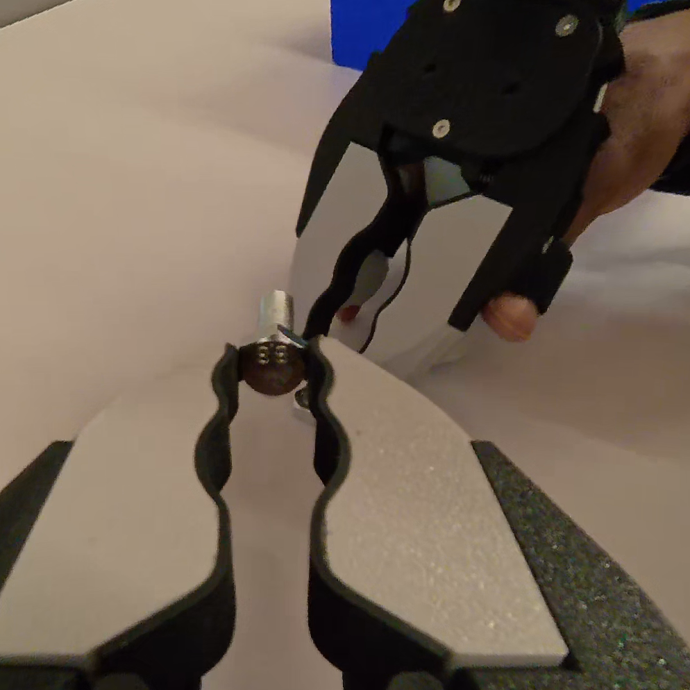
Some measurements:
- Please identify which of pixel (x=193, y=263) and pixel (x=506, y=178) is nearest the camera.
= pixel (x=506, y=178)
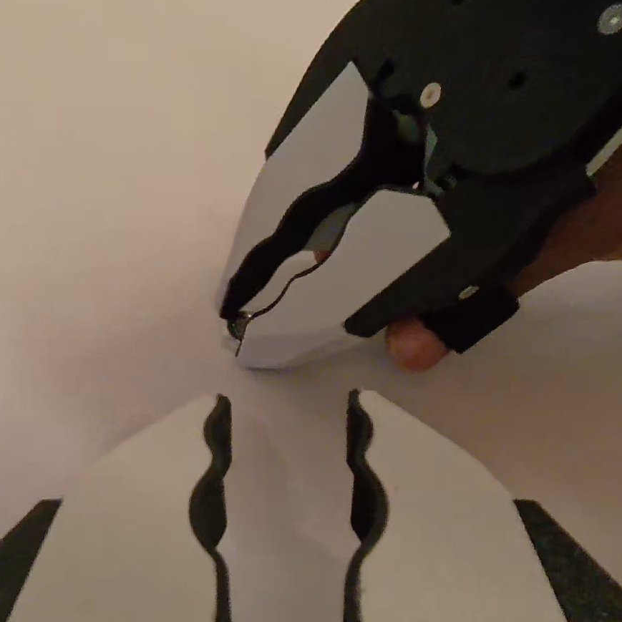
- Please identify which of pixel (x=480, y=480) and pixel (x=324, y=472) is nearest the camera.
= pixel (x=480, y=480)
